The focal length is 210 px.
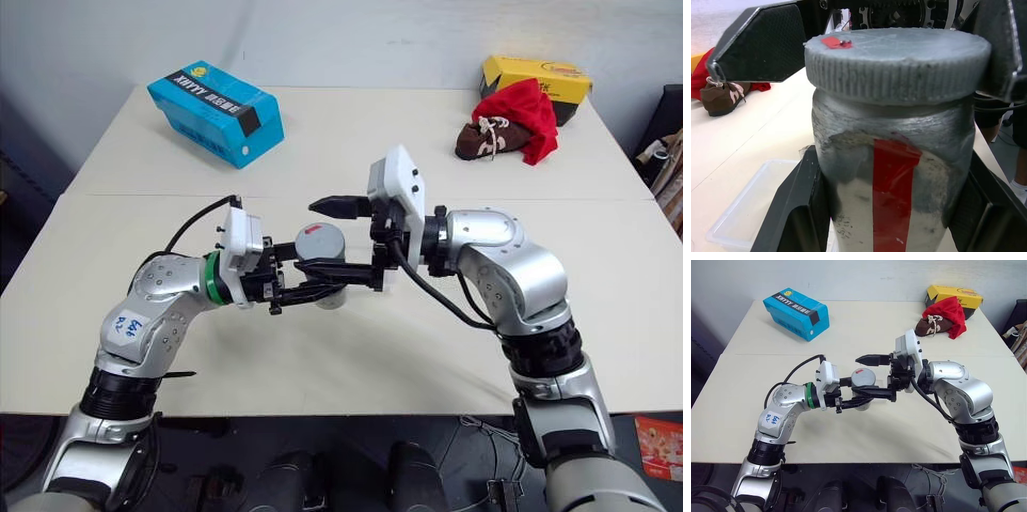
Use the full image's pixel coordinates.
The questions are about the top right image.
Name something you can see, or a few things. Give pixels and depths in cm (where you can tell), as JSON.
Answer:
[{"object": "red label", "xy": [892, 173], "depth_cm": 5.7}, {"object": "shallow clear plastic box", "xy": [753, 207]}]

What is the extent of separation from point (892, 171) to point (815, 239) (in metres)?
0.034

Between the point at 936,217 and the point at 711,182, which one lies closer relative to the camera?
the point at 936,217

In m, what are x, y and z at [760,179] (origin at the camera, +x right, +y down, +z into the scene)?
(-0.125, 0.067, 0.260)

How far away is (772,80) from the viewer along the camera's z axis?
0.080 meters

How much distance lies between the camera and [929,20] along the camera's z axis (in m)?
0.109

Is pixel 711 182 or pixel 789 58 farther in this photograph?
pixel 711 182

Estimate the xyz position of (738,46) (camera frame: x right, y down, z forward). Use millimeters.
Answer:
(-37, -25, 63)

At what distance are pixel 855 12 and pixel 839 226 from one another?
0.367 ft

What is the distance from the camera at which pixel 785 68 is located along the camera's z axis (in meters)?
0.084

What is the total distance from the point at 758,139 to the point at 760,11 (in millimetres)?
386

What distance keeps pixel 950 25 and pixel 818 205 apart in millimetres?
109

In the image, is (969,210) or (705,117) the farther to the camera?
(705,117)

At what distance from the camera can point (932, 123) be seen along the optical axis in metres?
0.054

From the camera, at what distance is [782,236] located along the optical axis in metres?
0.053

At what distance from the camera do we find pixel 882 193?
0.060m

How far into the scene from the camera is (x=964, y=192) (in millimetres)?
65

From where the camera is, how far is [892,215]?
63 millimetres
